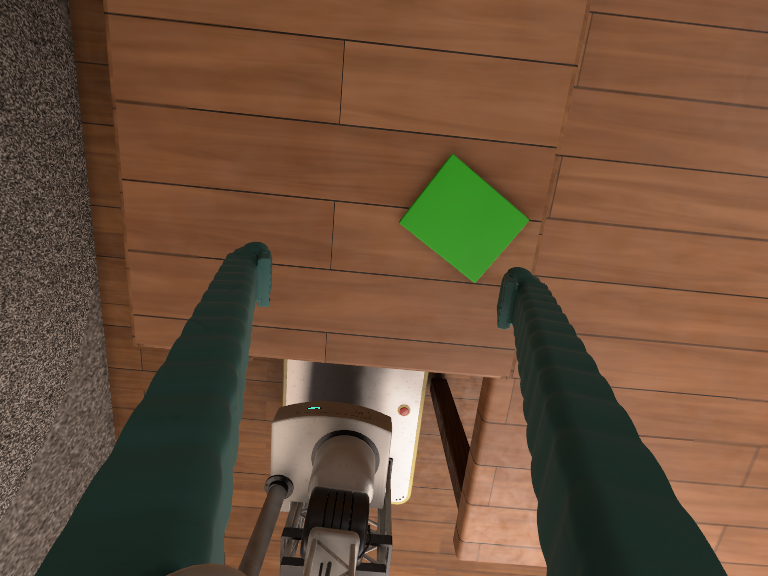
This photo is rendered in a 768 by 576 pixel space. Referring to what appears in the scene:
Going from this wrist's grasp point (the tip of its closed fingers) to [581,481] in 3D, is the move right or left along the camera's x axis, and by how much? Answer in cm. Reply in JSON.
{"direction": "right", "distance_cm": 4.1}

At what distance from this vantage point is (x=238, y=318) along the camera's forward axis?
148mm

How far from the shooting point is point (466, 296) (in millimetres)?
587

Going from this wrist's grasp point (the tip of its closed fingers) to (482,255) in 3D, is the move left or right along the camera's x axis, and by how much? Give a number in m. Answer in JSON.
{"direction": "right", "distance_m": 0.155}

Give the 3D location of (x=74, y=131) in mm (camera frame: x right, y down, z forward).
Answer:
(-1123, -568, 1278)

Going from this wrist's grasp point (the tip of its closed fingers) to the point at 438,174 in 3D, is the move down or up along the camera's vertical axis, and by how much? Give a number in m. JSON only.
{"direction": "up", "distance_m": 0.165}

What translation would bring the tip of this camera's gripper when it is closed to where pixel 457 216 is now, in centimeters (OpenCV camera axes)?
(11.2, -10.5, 24.3)

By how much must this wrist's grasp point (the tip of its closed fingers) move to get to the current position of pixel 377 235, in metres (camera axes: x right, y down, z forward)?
(-0.012, -0.078, 0.259)

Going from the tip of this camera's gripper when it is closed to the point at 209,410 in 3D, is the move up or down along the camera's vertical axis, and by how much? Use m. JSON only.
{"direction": "down", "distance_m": 0.035}

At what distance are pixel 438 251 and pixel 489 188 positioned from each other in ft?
0.399

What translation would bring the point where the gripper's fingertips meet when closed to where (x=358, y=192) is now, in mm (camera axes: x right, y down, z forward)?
(-42, -142, 242)

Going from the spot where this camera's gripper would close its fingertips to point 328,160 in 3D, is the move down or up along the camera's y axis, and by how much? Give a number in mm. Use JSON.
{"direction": "up", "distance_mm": 187}

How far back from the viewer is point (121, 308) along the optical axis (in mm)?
1484

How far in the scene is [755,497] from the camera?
81.1 centimetres

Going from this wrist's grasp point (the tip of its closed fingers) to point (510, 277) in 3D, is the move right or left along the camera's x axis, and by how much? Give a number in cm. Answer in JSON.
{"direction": "right", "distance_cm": 9.7}

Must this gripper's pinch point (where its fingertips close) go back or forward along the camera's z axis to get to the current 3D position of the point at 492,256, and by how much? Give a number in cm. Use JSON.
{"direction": "forward", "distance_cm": 25.9}

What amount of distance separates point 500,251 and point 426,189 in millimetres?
153

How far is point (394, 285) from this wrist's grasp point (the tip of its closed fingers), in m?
0.280

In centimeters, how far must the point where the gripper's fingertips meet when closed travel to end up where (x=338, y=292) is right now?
29.3

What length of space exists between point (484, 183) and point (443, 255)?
0.124m
